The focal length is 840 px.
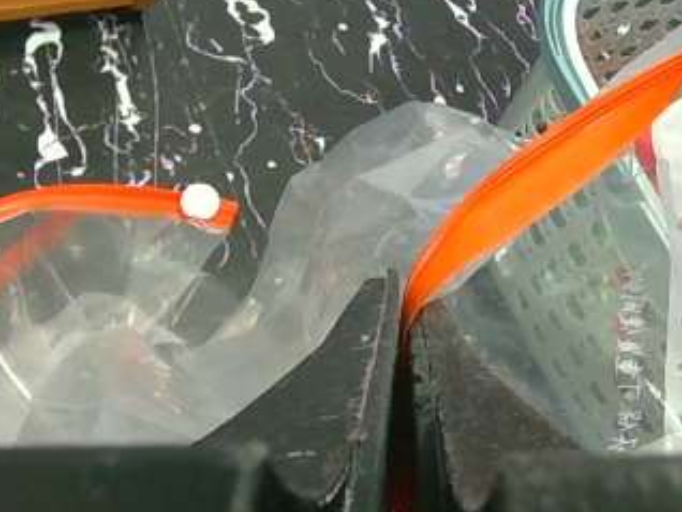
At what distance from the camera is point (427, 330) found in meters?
0.119

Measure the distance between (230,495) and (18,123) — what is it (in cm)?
46.7

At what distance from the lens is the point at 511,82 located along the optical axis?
59.1 cm

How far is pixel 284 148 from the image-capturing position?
509mm

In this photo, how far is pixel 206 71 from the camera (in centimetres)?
51.6

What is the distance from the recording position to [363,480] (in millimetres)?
72

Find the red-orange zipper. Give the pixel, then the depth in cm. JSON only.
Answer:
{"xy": [580, 161], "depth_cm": 16.3}

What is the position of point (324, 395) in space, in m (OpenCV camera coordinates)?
(-0.002, 0.015, 0.096)

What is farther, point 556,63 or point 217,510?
point 556,63

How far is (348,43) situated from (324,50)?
0.73 inches

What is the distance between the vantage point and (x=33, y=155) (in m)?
0.459

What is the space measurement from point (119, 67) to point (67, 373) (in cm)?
19.8

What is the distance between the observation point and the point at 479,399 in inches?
3.66

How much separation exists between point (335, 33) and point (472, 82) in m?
0.102

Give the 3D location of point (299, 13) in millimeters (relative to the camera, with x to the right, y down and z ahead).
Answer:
(-28, -162, 556)

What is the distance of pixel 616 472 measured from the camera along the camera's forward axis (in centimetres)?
3.3

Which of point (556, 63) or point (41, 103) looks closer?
point (556, 63)

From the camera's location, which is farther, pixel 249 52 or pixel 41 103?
pixel 249 52
